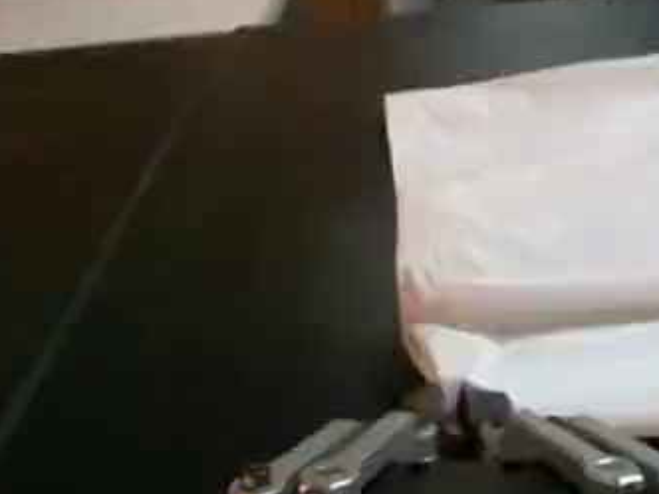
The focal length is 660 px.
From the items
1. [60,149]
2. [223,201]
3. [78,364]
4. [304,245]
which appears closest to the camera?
[78,364]

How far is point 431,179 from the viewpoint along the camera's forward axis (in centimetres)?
39.1

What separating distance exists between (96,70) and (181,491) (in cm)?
49.7

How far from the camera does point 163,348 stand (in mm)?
329

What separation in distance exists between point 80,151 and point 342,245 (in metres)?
0.252

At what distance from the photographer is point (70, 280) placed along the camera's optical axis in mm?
386

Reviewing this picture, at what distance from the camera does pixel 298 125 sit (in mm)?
500

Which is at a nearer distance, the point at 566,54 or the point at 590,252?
the point at 590,252

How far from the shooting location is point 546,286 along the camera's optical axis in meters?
0.271

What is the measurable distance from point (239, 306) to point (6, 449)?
0.378 ft

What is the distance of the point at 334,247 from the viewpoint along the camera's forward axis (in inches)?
14.60

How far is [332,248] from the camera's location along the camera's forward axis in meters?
0.369

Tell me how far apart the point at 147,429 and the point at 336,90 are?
1.097 feet

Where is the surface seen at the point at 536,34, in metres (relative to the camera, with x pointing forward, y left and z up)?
(0.577, -0.189, 0.194)

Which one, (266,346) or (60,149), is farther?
(60,149)

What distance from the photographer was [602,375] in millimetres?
225

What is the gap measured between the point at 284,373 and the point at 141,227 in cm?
16.6

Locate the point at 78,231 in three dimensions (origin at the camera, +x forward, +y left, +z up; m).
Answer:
(0.428, 0.152, 0.010)

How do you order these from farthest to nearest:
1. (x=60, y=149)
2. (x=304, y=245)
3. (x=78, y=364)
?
(x=60, y=149) → (x=304, y=245) → (x=78, y=364)

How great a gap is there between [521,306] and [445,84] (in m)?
0.297

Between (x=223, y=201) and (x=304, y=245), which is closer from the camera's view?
(x=304, y=245)

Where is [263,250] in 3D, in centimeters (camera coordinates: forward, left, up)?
(37.9, 3.6, -0.2)

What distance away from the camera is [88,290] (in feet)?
1.236
